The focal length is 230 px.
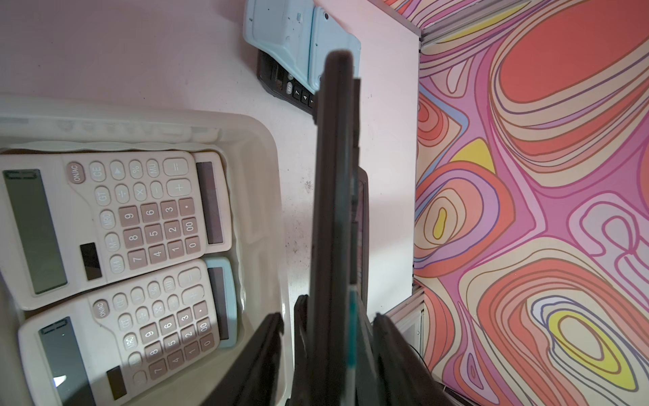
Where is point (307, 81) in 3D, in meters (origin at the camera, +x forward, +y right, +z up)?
(0.352, -0.029, 0.172)

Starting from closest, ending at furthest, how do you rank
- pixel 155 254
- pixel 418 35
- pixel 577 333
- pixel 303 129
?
1. pixel 155 254
2. pixel 303 129
3. pixel 577 333
4. pixel 418 35

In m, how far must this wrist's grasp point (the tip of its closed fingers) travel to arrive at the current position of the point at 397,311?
0.65

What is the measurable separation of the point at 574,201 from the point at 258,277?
0.64 m

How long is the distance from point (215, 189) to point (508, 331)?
2.457 feet

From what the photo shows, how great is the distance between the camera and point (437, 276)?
71.7 centimetres

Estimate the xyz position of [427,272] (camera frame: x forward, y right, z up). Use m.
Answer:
(0.741, 0.331, -0.223)

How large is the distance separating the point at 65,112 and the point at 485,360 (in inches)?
35.49

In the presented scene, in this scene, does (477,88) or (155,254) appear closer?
(155,254)

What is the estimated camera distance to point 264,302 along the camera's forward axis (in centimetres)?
26.8

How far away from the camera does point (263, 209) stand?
236 mm

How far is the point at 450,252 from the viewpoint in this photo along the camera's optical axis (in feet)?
2.23

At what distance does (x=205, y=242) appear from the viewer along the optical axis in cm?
27.6

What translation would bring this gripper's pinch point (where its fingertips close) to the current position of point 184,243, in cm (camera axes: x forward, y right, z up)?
(16.6, -16.4, 0.3)

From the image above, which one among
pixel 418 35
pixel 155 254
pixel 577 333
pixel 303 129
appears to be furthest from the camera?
pixel 418 35

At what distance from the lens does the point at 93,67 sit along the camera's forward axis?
0.23m

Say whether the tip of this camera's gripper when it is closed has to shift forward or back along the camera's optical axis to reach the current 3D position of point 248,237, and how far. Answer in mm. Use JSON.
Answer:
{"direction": "forward", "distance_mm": 188}

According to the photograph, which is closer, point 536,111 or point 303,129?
point 303,129

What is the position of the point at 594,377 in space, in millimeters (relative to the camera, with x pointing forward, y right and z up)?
(473, 559, -348)

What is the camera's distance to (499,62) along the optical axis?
555 millimetres

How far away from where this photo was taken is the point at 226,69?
31.7 centimetres

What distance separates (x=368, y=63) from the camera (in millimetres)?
501

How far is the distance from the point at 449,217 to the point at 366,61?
466 mm

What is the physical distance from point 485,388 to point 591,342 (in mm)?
292

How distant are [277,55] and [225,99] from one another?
0.300 feet

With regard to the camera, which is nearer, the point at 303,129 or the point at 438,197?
the point at 303,129

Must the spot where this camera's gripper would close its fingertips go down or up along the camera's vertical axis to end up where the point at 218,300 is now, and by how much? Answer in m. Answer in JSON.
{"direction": "down", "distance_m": 0.072}
